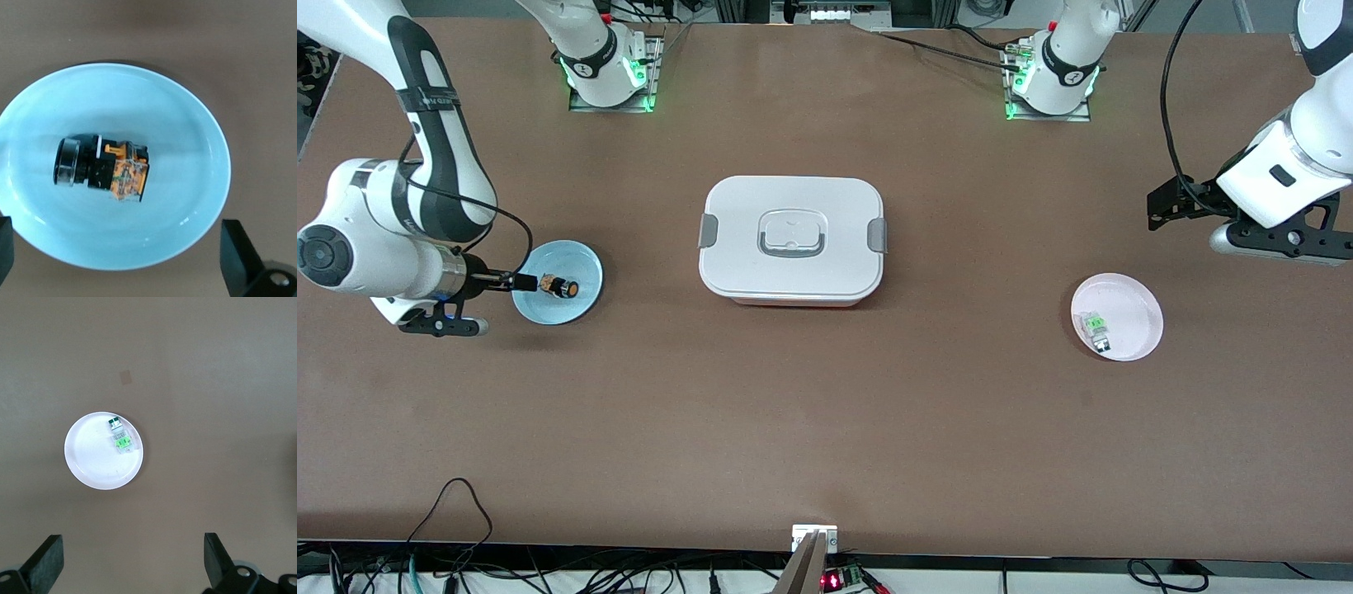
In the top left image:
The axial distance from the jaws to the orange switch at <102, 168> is 92 millimeters.
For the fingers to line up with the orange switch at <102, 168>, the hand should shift 18 millimeters to the left.
